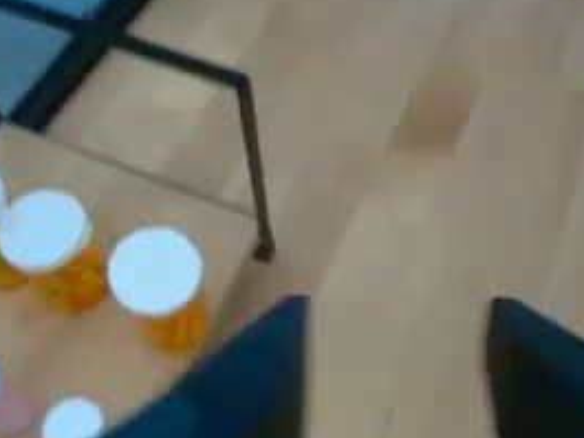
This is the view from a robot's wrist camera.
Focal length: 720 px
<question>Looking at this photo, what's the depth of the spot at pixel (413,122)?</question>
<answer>The camera is 21.6 in from the spot at pixel (413,122).</answer>
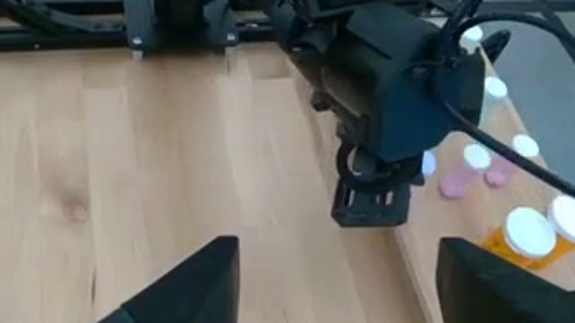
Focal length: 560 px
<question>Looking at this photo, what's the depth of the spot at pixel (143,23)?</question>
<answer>The camera is 25.2 in from the spot at pixel (143,23).</answer>
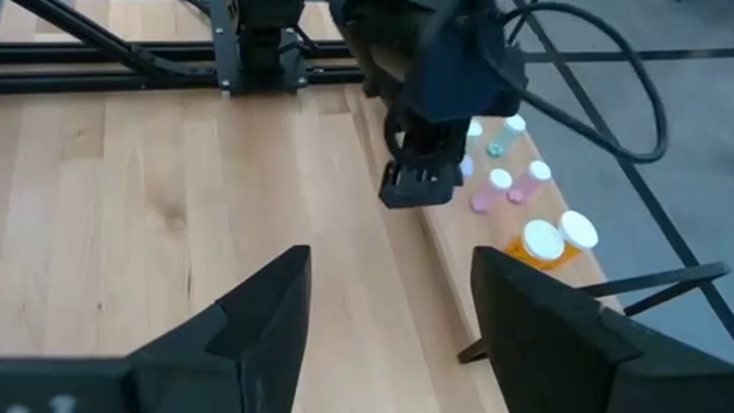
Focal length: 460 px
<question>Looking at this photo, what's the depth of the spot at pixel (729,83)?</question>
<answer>The camera is 102.2 in from the spot at pixel (729,83).</answer>
